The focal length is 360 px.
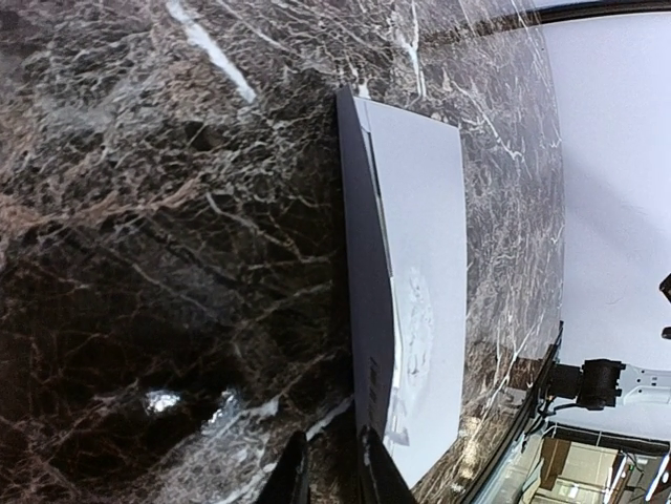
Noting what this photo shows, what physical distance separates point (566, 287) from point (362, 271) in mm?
772

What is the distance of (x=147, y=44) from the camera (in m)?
0.077

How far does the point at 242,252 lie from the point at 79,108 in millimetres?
61

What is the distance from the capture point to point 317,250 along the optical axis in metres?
0.127

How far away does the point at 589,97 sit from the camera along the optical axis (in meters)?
0.594

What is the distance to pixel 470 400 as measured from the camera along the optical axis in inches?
10.13

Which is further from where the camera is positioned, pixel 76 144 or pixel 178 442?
pixel 178 442

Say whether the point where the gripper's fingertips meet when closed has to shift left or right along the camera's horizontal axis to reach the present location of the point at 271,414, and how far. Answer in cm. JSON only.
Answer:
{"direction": "left", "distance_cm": 2.2}

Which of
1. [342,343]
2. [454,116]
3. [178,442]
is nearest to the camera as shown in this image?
[178,442]

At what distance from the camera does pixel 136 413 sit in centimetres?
8.1

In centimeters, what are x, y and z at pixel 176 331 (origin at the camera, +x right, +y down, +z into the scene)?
(-4.1, 2.1, 9.0)

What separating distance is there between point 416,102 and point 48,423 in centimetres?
19.9

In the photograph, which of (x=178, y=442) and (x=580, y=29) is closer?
(x=178, y=442)

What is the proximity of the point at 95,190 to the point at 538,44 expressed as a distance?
703 mm

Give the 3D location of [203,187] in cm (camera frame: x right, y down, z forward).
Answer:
(-3.4, -1.8, 9.4)

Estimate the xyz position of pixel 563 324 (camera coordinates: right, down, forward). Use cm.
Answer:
(55.0, 16.6, 70.1)

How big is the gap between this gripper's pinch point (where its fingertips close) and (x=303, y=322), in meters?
0.045

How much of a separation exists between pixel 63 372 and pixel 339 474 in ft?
0.412

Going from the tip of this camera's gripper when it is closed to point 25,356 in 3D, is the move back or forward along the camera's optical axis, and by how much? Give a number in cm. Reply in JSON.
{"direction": "back", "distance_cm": 3.2}

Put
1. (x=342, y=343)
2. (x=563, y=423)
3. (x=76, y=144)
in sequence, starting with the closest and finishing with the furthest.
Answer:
1. (x=76, y=144)
2. (x=342, y=343)
3. (x=563, y=423)

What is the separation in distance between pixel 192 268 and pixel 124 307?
0.022 metres

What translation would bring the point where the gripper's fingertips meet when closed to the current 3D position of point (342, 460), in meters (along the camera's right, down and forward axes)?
(0.005, 0.039, 0.052)

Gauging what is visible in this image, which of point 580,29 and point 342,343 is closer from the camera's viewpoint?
point 342,343

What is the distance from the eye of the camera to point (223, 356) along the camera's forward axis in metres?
0.101

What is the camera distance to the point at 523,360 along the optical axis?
39.7 cm

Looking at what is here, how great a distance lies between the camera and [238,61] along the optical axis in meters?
0.098

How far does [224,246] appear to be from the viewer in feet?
0.329
